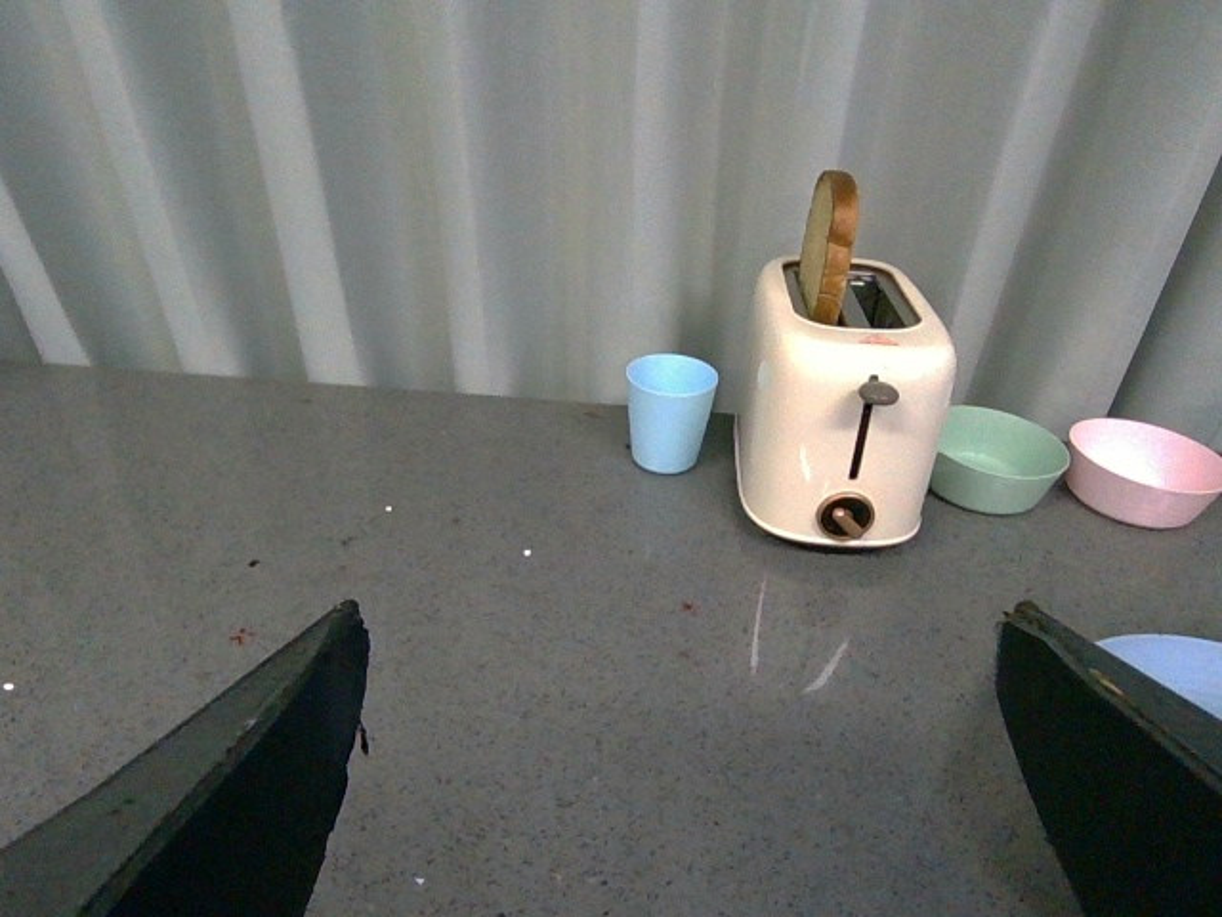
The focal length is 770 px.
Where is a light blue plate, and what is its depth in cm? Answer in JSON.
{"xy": [1186, 663], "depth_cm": 45.0}
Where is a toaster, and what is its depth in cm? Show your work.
Pixel: (837, 425)
Edges: (750, 388), (944, 417)
Size in the image = √((944 - 750)² + (417 - 388)²) = 196 px
Real size ≈ 13.3 cm
Distance = focal length · real size / size in the image = 770 · 13.3 / 196 = 52.2 cm
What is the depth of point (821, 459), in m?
0.522
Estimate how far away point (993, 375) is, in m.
0.747
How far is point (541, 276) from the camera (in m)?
0.732
